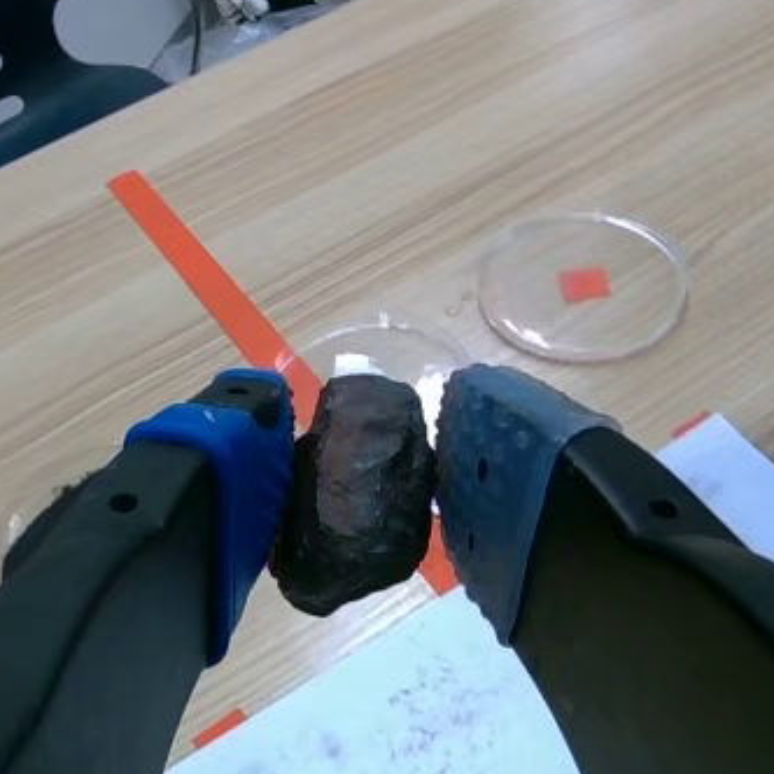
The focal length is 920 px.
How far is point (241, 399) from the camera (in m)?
0.133
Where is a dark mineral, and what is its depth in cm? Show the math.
Location: (355, 532)
Opposite edges: (336, 608), (388, 378)
Apparent size = √((388 - 336)² + (608 - 378)²) = 236 px
True size ≈ 3.6 cm
Depth = focal length · true size / apparent size = 920 · 3.6 / 236 = 14.0 cm
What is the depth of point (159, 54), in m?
1.892
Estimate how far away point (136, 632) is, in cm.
9.4
